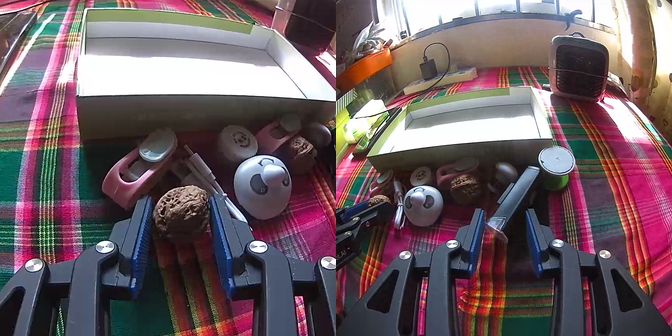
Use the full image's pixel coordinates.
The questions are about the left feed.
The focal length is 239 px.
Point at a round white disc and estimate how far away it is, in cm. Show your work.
Position in the image: (236, 140)
Edge pixels: (222, 128), (248, 157)
Size in the image = √((248 - 222)² + (157 - 128)²) = 39 px
True size ≈ 2.5 cm
Depth = focal length × true size / size in the image = 239 × 2.5 / 39 = 15.3 cm
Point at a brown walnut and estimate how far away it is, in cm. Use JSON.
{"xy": [180, 212], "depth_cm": 10.6}
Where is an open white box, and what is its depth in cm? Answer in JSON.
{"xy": [188, 109], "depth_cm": 14.9}
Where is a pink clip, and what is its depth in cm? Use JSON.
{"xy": [138, 168], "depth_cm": 12.2}
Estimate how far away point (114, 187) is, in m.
0.114
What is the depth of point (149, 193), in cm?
13.4
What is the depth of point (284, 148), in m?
0.161
